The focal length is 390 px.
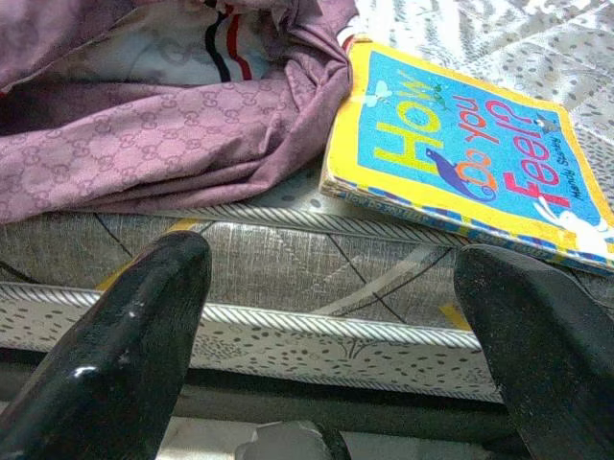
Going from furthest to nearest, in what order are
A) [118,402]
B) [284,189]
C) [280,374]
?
[280,374] > [284,189] > [118,402]

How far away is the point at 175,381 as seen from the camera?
78 millimetres

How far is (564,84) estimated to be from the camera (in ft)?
1.167

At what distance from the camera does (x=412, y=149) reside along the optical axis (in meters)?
0.236

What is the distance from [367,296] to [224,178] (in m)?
0.114

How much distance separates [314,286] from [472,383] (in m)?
0.188

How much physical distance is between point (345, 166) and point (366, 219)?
0.037 metres

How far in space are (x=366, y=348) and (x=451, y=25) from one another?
352mm

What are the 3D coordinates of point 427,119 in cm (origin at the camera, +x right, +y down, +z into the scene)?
(7.9, -7.6, 26.2)

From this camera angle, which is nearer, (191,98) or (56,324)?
(191,98)

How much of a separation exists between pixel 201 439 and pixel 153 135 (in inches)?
17.32

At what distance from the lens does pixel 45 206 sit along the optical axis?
0.669 ft

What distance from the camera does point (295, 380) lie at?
0.378m

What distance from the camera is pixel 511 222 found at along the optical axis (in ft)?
0.715

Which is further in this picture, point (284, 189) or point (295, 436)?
point (295, 436)

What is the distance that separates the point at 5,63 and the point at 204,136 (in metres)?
0.105

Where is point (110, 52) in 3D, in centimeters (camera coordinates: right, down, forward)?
(-12.5, -11.2, 24.2)

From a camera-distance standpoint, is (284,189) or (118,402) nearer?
(118,402)

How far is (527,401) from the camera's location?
0.072 m

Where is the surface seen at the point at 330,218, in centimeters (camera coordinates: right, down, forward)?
(1.2, -0.8, 23.0)

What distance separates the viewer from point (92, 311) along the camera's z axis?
63 mm

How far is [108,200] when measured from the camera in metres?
0.217

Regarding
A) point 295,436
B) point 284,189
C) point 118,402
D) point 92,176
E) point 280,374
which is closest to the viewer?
point 118,402
